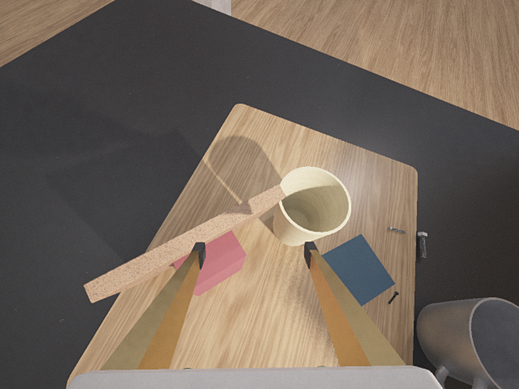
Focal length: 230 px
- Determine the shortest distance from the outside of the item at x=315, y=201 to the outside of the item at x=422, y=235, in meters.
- Roughly 0.18 m.
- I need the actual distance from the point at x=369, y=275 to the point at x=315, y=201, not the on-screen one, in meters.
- Roughly 0.14 m.
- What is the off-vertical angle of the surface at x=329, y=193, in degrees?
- Roughly 7°.
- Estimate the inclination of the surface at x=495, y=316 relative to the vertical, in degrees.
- Roughly 4°.
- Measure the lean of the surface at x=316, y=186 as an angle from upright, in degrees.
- Roughly 7°.
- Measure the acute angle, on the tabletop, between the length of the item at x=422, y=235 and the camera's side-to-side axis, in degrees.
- Roughly 74°.
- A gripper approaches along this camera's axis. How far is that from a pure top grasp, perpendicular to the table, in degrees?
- Roughly 27°.
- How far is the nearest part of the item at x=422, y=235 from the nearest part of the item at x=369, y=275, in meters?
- Roughly 0.06 m.
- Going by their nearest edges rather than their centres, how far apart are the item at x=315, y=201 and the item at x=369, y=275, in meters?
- Roughly 0.03 m.
